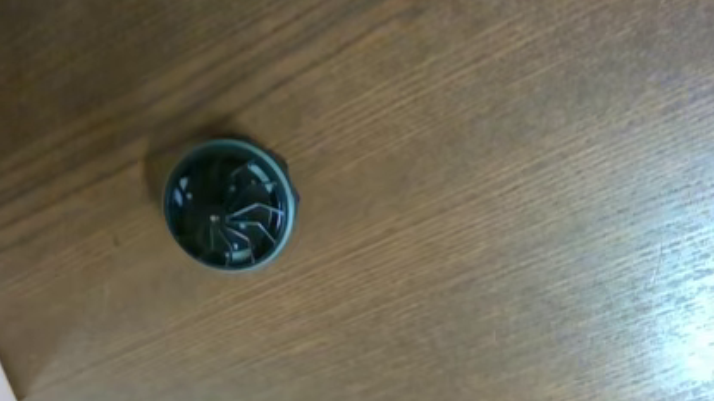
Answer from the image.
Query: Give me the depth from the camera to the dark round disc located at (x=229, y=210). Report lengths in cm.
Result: It's about 21.6 cm away.
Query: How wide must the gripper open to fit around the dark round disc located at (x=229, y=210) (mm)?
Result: I'd put it at 52 mm.
